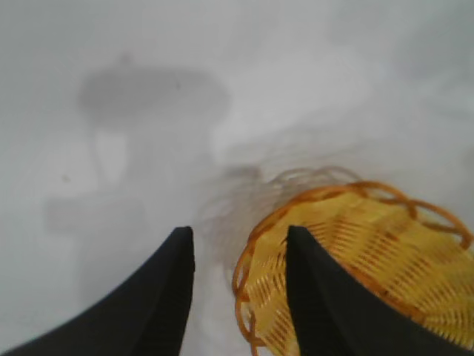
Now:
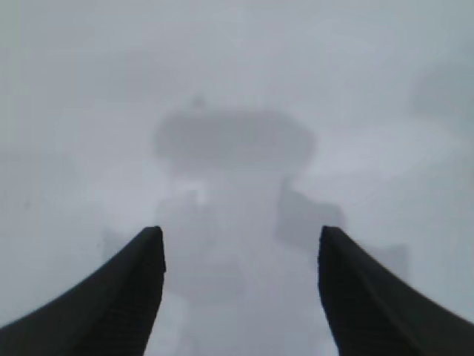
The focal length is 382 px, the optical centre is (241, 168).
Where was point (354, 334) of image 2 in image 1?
on the gripper
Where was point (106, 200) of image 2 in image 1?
out of view
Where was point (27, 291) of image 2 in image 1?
out of view
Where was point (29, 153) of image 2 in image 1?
out of view
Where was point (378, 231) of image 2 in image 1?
out of view
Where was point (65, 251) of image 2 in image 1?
out of view
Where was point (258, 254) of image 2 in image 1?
out of view
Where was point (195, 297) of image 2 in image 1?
out of view
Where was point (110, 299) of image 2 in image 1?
on the gripper
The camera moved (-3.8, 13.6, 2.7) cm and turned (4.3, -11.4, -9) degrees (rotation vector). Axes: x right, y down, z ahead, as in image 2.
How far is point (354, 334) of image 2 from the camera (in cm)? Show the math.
Same point in image 1: it moves with the camera, so can't triangulate
Depth by eye ≈ 9.4 cm
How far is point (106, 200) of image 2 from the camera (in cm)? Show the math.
Same point in image 1: out of view, so can't triangulate
Depth by eye ≈ 22.6 cm
